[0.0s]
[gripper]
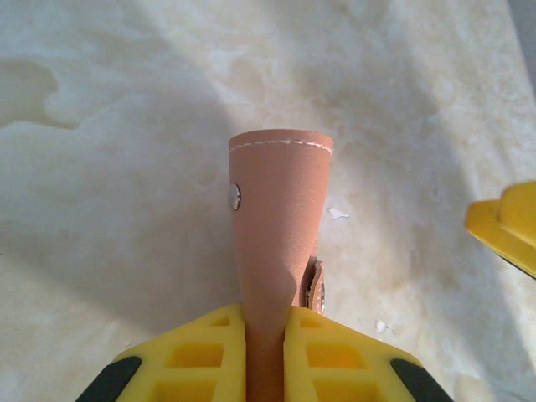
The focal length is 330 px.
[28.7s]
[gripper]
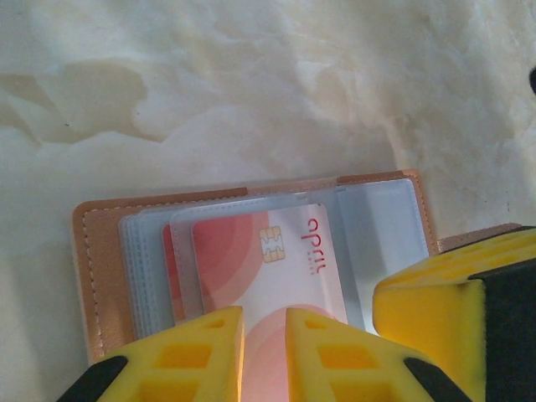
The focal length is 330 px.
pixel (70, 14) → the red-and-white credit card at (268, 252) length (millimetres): 98
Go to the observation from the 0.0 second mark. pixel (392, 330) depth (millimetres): 198
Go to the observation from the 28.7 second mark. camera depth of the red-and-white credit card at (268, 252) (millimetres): 110
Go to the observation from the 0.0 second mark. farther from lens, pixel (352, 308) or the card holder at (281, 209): pixel (352, 308)
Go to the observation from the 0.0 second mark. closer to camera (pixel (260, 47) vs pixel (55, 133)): pixel (55, 133)
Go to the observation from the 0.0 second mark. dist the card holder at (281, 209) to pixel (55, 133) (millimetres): 93
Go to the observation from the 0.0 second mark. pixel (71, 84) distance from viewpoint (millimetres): 124
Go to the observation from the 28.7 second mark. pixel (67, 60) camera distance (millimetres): 99
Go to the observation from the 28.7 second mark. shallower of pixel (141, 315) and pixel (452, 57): pixel (141, 315)
